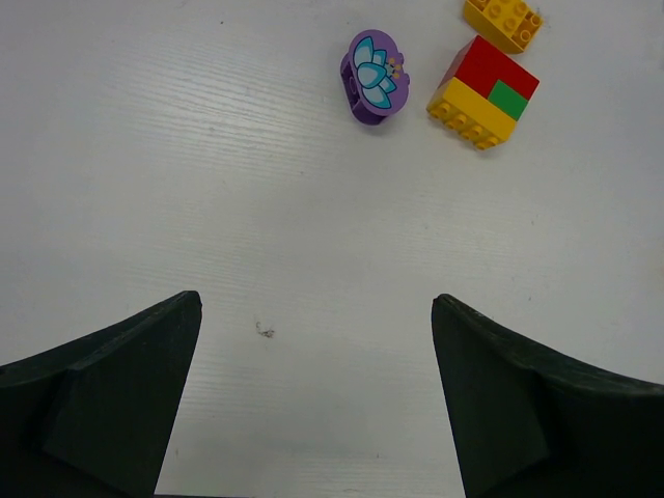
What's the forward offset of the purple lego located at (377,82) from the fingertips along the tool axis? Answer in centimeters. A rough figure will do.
20 cm.

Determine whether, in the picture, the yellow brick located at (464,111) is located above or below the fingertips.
In the picture, the yellow brick located at (464,111) is above the fingertips.

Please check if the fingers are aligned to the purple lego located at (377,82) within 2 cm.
No.

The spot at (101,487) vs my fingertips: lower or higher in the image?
In the image, the spot at (101,487) appears lower than the fingertips.

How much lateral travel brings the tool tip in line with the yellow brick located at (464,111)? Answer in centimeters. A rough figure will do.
11 cm to the right, more or less.

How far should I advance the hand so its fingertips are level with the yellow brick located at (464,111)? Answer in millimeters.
Still 199 mm.

